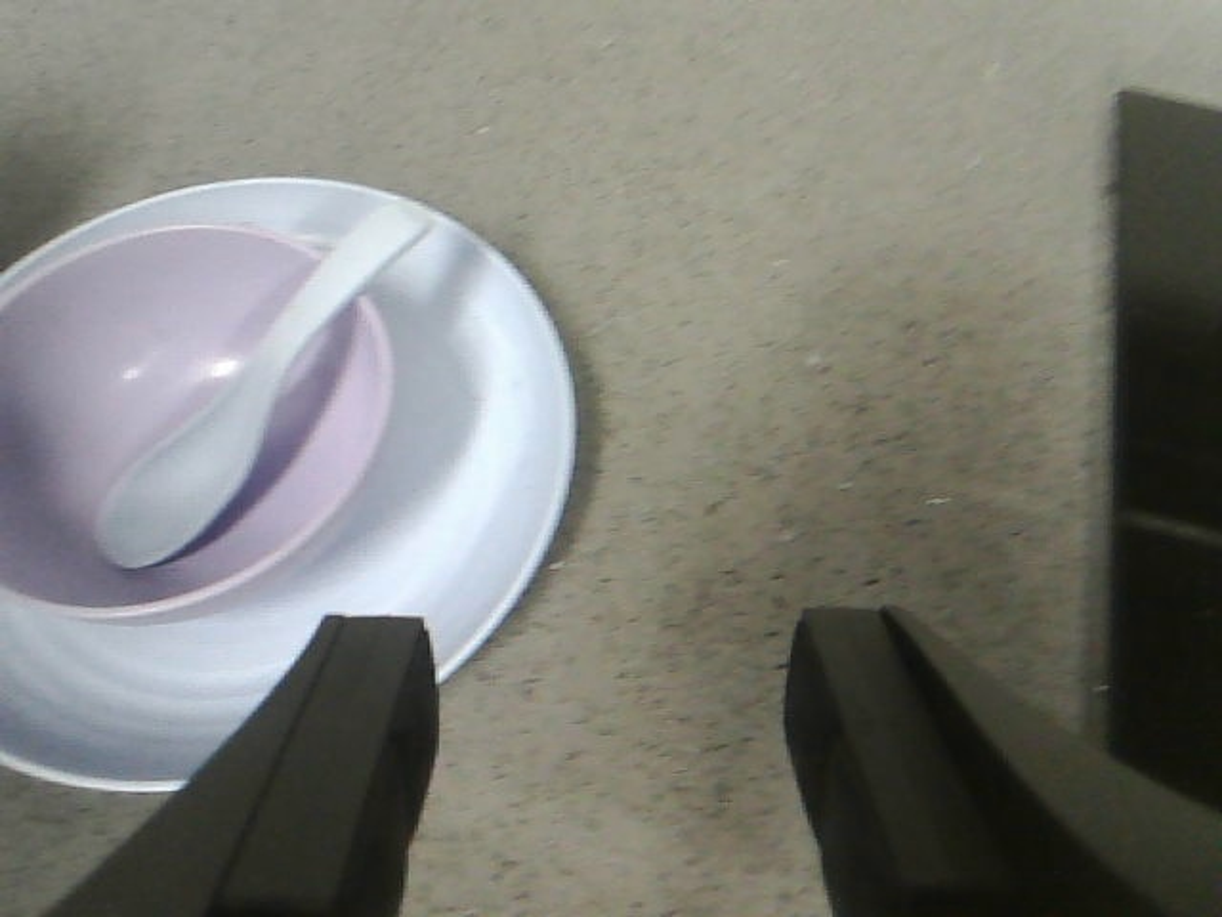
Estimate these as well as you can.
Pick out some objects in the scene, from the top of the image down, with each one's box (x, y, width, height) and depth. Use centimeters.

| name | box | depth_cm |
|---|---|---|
| white plate | [0, 180, 575, 611] | 33.2 |
| white spoon | [95, 203, 337, 366] | 31.5 |
| pink bowl | [0, 225, 393, 392] | 32.9 |

